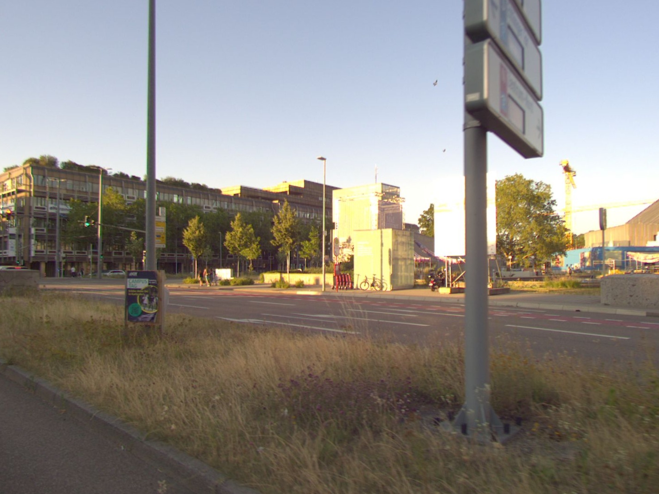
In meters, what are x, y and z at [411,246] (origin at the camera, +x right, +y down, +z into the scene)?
(6.00, -0.02, 33.40)

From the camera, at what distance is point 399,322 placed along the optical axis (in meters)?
12.7

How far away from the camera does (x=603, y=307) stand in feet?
60.0

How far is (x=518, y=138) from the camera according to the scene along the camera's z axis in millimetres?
4023

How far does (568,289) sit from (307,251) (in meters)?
47.4

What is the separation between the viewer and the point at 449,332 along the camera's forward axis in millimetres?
10409

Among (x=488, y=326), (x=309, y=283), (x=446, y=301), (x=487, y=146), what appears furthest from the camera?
(x=309, y=283)

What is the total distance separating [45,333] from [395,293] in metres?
23.8

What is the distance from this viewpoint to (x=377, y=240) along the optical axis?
3242cm

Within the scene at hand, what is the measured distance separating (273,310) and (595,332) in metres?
10.1

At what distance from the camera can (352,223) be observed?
154 feet

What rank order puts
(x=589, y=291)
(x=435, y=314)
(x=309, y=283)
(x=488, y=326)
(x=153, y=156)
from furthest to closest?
(x=309, y=283) → (x=589, y=291) → (x=435, y=314) → (x=488, y=326) → (x=153, y=156)

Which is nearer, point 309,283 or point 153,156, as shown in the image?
point 153,156

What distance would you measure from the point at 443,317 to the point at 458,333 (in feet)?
15.3

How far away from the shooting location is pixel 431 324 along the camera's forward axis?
12.1 m

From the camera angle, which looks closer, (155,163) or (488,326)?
(155,163)

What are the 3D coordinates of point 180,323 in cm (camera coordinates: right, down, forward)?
(-313, 158, 984)

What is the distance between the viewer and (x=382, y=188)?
6629 centimetres

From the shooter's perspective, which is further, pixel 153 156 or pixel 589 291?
pixel 589 291

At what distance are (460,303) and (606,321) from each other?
333 inches

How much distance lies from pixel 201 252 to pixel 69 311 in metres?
36.6

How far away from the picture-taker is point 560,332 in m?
11.0

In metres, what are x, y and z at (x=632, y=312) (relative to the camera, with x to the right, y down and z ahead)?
(11.25, 2.37, 16.87)
